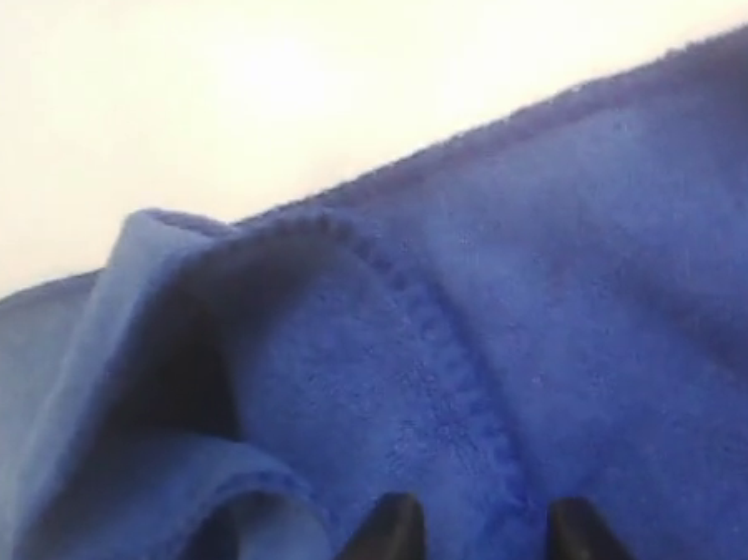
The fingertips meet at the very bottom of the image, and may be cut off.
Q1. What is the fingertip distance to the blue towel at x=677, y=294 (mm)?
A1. 48

